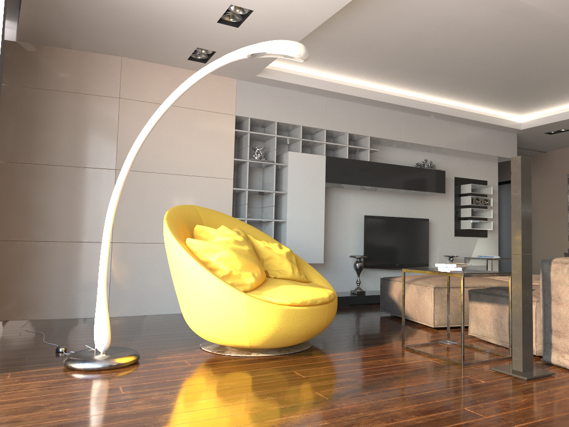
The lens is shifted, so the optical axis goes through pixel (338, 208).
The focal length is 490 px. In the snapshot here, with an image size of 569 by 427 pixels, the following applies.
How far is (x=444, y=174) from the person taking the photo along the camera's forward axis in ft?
22.4

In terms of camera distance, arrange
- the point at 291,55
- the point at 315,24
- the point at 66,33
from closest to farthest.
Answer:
the point at 291,55, the point at 315,24, the point at 66,33

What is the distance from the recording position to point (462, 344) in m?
2.99

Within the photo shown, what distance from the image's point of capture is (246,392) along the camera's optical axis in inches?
93.3

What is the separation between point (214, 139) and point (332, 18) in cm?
181

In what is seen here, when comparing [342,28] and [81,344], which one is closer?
[81,344]

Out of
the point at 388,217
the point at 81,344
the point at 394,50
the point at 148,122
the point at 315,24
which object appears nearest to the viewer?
the point at 148,122

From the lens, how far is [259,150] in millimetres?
5495

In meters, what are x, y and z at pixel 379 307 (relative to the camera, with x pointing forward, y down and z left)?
(5.67, 1.15, -0.48)

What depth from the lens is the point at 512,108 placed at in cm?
694

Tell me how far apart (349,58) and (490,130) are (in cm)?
311

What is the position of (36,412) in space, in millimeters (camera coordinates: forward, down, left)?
(2050, 854, 1267)

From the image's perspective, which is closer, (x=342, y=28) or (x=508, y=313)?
(x=508, y=313)

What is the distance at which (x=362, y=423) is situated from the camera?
1998mm

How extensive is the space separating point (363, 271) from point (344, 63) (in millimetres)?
2702

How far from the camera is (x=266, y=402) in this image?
87.7 inches

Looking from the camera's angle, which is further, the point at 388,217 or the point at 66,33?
the point at 388,217

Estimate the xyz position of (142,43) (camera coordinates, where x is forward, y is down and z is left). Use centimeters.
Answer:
(442, -149, 177)

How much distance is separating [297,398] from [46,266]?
325 centimetres

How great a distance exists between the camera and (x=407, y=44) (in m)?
4.78

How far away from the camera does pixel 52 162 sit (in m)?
4.48

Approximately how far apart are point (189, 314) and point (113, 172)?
90.4 inches

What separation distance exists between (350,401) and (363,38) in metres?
3.48
